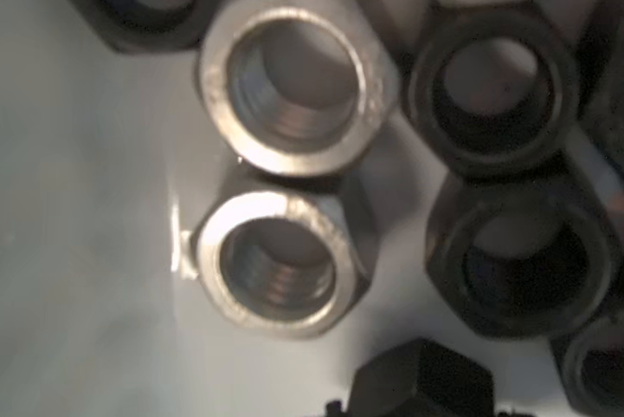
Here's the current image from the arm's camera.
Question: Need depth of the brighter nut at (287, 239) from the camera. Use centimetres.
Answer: It's roughly 9.0 cm from the lens.

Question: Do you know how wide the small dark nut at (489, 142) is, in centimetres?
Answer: It measures about 2.2 cm.

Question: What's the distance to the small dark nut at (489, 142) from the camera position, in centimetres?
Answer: Approximately 7.6 cm.

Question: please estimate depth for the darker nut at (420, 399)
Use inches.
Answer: Its depth is about 3.3 in.

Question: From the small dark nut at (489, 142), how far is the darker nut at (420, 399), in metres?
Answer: Roughly 0.037 m in a straight line.

